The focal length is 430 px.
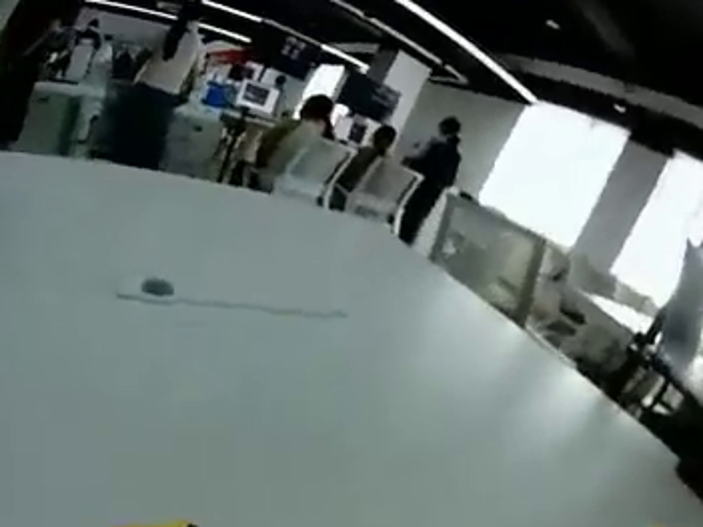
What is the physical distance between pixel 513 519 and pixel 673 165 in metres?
4.881

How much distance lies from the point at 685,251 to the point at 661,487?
0.484 metres

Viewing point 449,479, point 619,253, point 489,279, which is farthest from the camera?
point 619,253

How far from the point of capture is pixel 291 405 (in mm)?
327

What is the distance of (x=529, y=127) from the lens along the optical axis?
5.018 meters

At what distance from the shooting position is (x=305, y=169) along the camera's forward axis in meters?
2.609

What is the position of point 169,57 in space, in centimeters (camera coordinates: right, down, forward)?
(-113.9, -128.0, 219.5)

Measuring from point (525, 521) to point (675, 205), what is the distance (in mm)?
4662

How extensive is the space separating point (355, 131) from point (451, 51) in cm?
265.9

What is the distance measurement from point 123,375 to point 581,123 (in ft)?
17.948

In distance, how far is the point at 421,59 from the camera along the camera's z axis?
19.097ft

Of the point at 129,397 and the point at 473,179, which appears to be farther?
the point at 473,179

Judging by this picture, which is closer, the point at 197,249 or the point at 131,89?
the point at 197,249

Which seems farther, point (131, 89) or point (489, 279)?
point (131, 89)

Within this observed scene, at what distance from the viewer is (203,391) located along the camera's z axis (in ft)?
0.989

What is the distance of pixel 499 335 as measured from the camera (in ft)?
2.318

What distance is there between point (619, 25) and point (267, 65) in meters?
2.852

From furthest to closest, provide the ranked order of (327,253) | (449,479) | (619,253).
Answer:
1. (619,253)
2. (327,253)
3. (449,479)

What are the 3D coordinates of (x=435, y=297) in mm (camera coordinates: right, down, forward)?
(153, 62, 761)

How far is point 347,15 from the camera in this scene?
202.04 inches

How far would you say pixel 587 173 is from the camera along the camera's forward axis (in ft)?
14.283

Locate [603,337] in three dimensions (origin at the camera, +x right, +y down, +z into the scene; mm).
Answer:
(1240, 337, 1805)

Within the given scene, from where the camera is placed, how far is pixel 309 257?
69.3cm
